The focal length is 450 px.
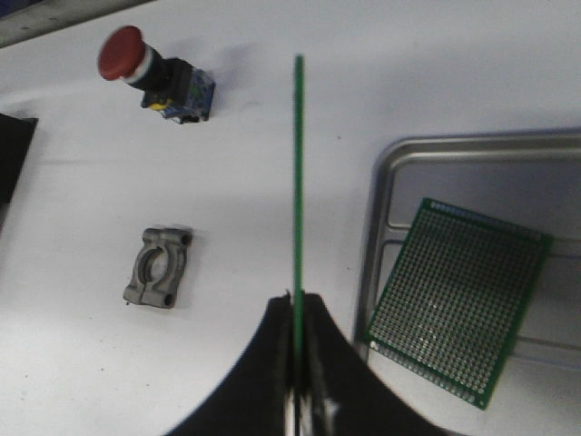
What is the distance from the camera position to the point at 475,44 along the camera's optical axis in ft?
0.786

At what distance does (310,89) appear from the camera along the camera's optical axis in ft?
0.948

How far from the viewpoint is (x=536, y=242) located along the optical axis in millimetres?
195

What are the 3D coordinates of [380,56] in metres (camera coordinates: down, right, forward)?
(-0.090, 0.055, 0.268)

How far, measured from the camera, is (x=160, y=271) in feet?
1.021

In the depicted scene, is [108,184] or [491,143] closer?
[491,143]

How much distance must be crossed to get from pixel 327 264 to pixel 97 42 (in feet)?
1.155

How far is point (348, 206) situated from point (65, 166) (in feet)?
0.963

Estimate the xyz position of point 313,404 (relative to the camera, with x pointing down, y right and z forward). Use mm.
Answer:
(32, 4, 74)

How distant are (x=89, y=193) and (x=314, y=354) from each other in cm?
35.0

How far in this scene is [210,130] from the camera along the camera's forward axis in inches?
12.90

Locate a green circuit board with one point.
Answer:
(299, 182)

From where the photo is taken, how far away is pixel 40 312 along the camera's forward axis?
374 millimetres

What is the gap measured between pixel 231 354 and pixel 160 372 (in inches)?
2.25

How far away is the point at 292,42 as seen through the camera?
31.0cm

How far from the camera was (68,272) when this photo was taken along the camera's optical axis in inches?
14.53

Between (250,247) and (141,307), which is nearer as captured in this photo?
(250,247)

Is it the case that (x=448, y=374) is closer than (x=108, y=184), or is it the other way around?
(x=448, y=374)
